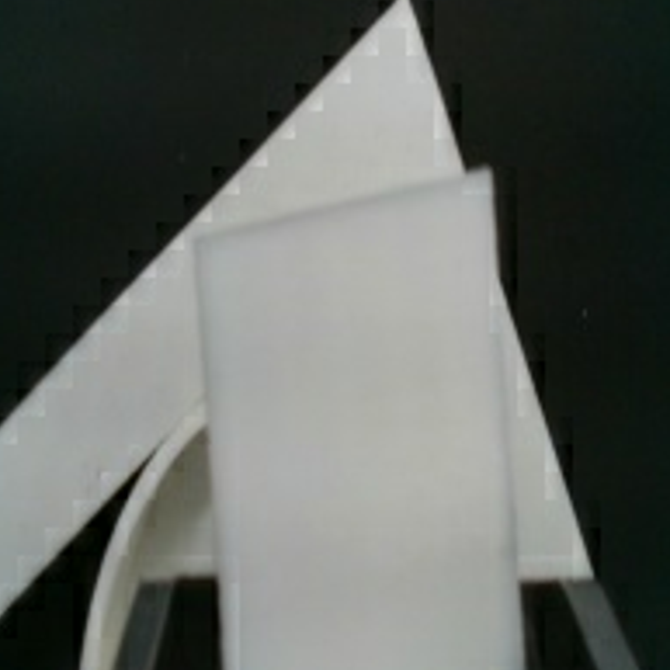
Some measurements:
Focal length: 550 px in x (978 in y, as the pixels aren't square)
### What is the depth value of the spot at (584, 310)? No need to be exact.
0.16 m

### What is the depth value of the spot at (345, 102)? No need to be exact.
0.12 m

### What is the depth value of the spot at (78, 157)? No need to be exact.
0.15 m

